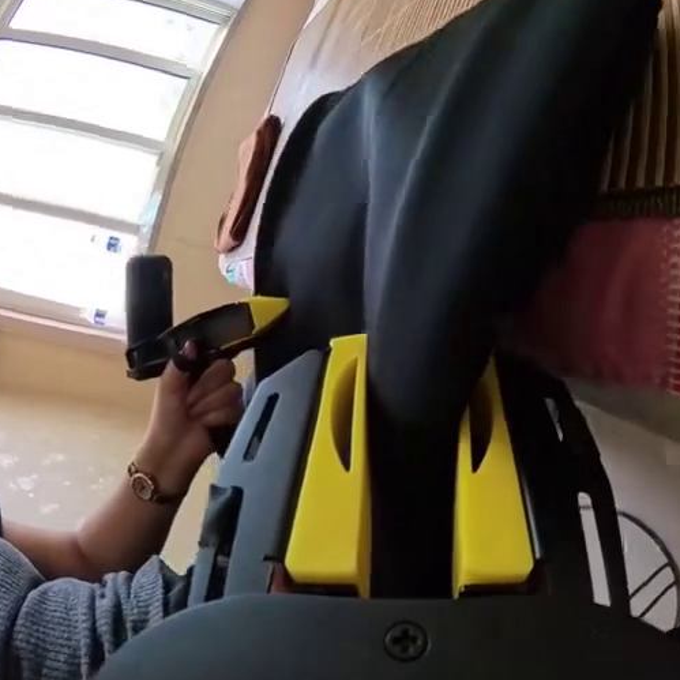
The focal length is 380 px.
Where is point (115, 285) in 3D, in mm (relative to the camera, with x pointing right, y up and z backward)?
(-1041, 248, -1606)

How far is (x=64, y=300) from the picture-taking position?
154.4 centimetres

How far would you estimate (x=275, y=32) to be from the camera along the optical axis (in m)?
1.48

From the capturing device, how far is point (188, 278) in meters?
1.62

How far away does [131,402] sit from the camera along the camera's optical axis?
1628 mm

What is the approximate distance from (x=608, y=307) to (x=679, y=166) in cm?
6.3

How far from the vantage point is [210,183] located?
1.56 m

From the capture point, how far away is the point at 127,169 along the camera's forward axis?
1.57 metres

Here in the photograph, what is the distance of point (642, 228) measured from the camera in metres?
0.11

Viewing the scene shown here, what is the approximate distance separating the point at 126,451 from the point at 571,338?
5.003 ft

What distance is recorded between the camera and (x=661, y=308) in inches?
4.20

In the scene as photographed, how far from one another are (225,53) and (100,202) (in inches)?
34.48

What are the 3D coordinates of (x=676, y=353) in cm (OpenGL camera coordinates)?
(12.4, -0.5, -10.5)

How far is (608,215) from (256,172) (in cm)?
90.3

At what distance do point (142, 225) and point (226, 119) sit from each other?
601mm

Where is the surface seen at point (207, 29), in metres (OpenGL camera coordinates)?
(-0.757, 1.590, -1.559)

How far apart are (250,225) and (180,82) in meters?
1.37

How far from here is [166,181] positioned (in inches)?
59.76
